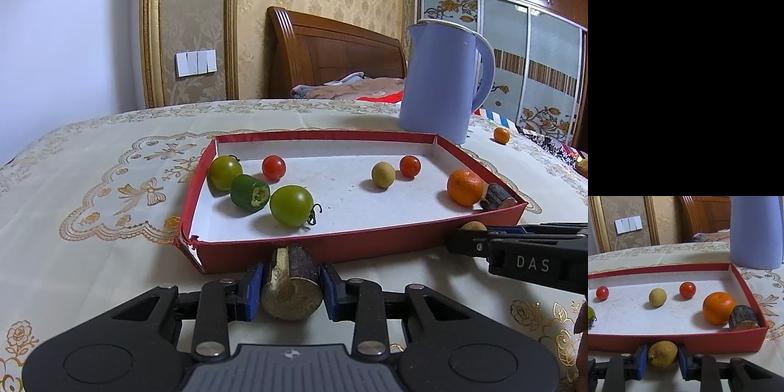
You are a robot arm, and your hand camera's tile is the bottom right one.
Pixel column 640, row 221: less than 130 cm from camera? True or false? true
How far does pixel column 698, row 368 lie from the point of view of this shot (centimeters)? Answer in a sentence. Relative to the camera, pixel column 698, row 368 sits at a depth of 9.4 cm.
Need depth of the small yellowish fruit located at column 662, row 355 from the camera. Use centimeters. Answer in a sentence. The camera is separated from the small yellowish fruit located at column 662, row 355 by 12.6 cm.
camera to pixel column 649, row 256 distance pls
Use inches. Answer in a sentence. The distance between the lens and pixel column 649, row 256 is 21.1 in.
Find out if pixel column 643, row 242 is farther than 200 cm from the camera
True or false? false
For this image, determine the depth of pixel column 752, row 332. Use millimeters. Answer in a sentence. The camera is separated from pixel column 752, row 332 by 155 mm.
